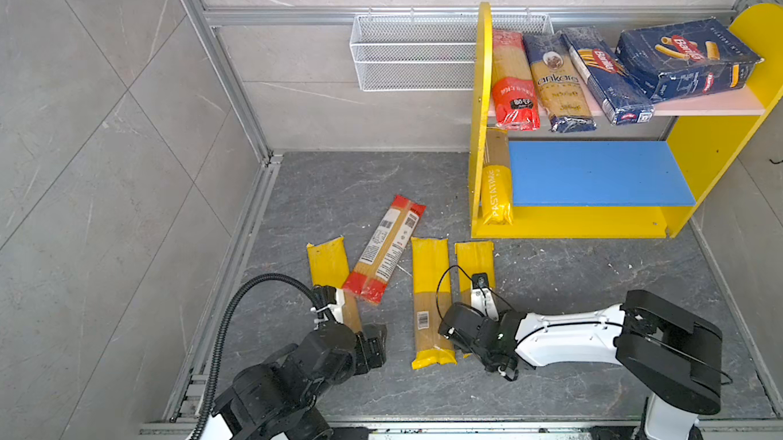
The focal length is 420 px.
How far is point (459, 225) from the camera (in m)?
1.067
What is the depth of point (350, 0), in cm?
91.9
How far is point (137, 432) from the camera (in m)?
0.773
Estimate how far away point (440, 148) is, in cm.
124.4
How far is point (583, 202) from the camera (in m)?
0.935
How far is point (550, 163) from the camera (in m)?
0.999
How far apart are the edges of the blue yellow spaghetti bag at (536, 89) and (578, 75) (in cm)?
8.2
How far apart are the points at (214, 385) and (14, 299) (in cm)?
30.2
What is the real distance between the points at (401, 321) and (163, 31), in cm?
76.4
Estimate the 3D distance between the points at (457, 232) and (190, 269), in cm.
61.4
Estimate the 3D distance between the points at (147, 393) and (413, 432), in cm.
50.0
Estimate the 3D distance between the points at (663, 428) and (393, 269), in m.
0.593
